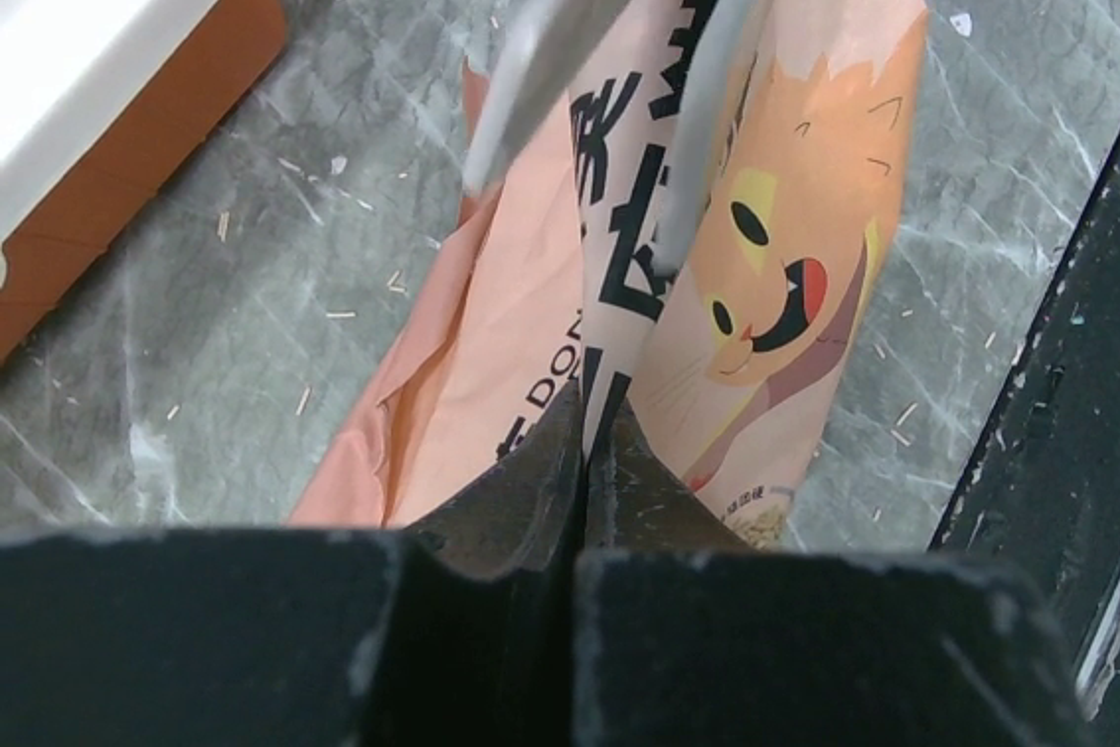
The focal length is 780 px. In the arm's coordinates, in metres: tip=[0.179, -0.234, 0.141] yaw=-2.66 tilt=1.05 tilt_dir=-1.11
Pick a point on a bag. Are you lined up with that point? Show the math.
Bag: at (725, 356)
Spot straight below the gripper: (598, 405)
Gap right in the picture ≈ 0.028 m
Gap up in the picture ≈ 0.012 m
Picture right, in the arm's axes = (cos(yaw), sin(yaw)) = (cos(-2.66), sin(-2.66)) = (-0.886, -0.463)
Picture up, in the arm's axes = (-sin(yaw), cos(yaw)) = (0.463, -0.886)
Move = gap right × picture right + gap up × picture up = 0.028 × (-0.886, -0.463) + 0.012 × (0.463, -0.886) = (-0.019, -0.024) m
Goal = tip + move = (0.179, -0.234) + (-0.019, -0.024) = (0.160, -0.258) m
Distance to move = √((-0.019)² + (-0.024)²) = 0.031 m
Lined up (within 0.02 m)? 0.031 ≥ 0.02, so no
